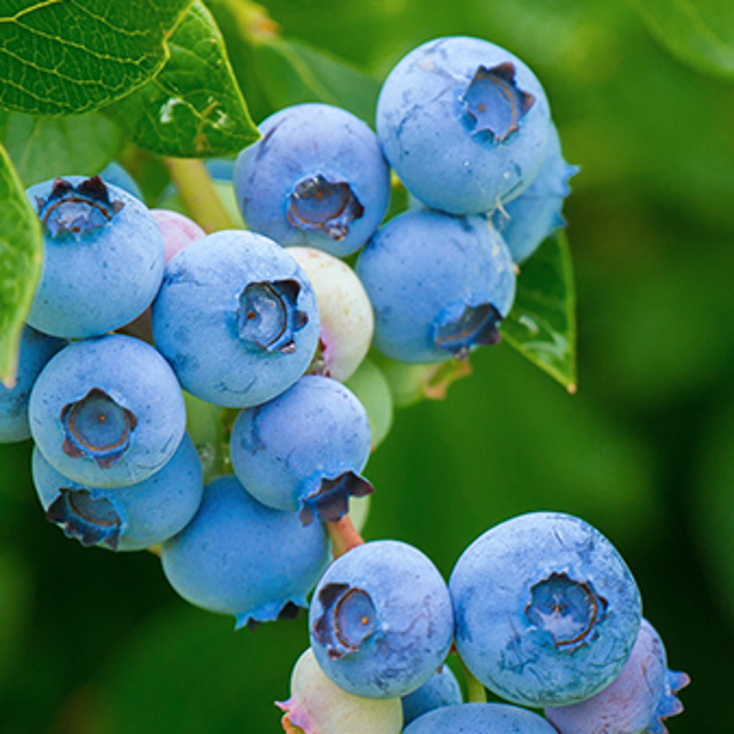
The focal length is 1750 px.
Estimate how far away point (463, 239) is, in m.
0.172
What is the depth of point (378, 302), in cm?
17.1
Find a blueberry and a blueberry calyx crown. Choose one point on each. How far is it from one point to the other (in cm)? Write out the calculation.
Blueberry: pixel (543, 609), depth ~ 14.9 cm
Blueberry calyx crown: pixel (77, 207), depth ~ 14.5 cm
Gap in the image plane ~ 5.2 cm
Depth gap = 14.9 - 14.5 = 0.4 cm
Distance = sqrt(gap in the image plane**2 + depth gap**2) = sqrt(5.2**2 + 0.4**2) = 5.2 cm
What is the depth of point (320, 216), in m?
0.170
